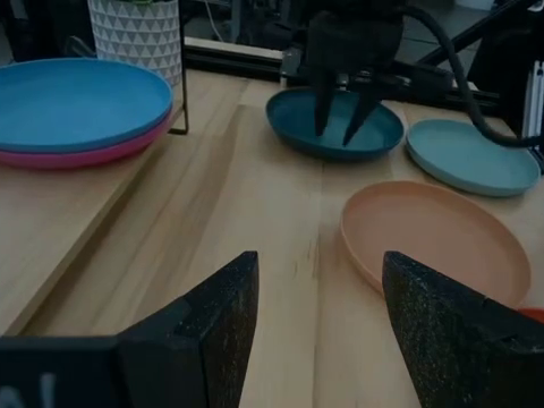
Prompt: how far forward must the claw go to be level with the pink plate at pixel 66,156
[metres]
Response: 0.202 m

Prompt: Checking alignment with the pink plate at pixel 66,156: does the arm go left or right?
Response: Left

